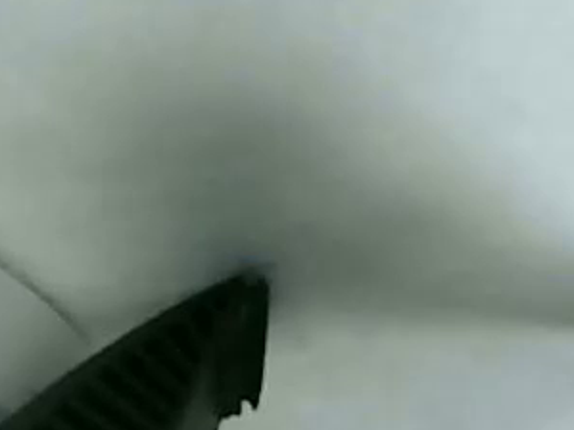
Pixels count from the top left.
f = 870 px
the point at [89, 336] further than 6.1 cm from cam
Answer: yes
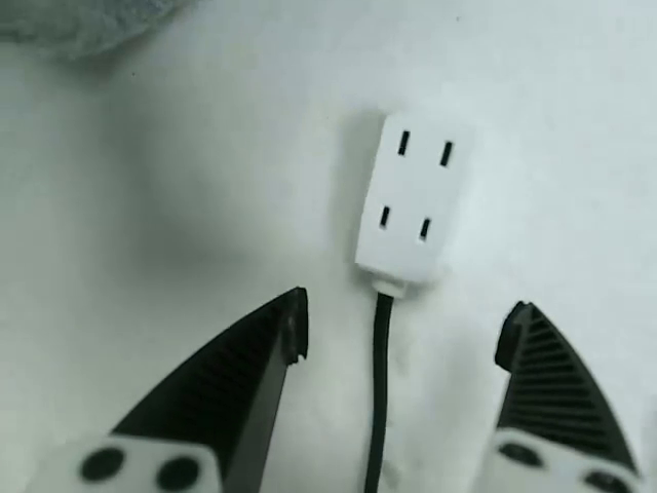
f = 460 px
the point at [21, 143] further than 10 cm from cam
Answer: yes
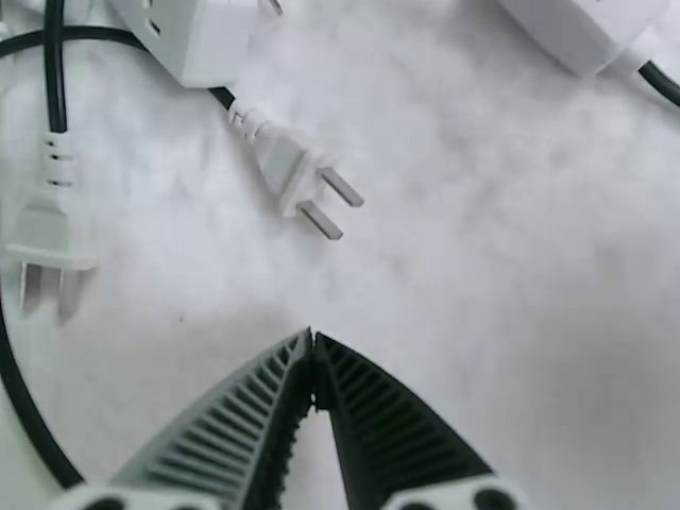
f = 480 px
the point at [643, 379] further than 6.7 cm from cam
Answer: yes
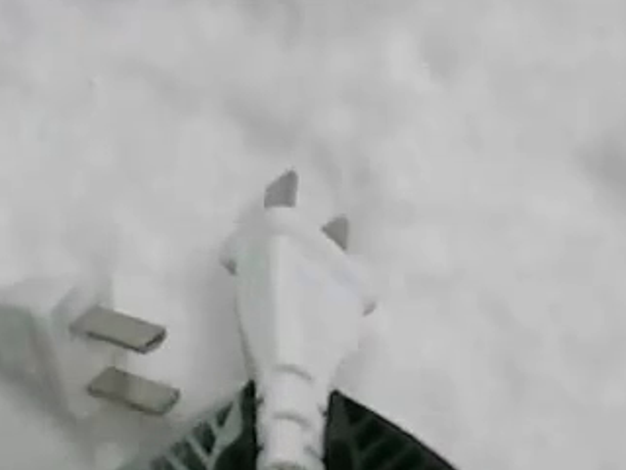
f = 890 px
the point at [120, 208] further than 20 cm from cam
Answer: no
